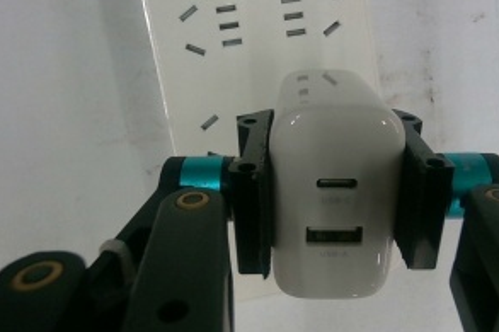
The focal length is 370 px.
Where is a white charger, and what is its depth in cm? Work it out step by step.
Position in the image: (338, 131)
Edge pixels: (275, 183), (397, 183)
Size in pixels = 397 - 275 = 122 px
Physical size ~ 3.0 cm
Distance = focal length * physical size / size in pixels = 370 * 3.0 / 122 = 9.1 cm
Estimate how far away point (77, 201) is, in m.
0.17
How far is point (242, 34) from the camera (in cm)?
14.3
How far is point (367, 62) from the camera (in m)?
0.15
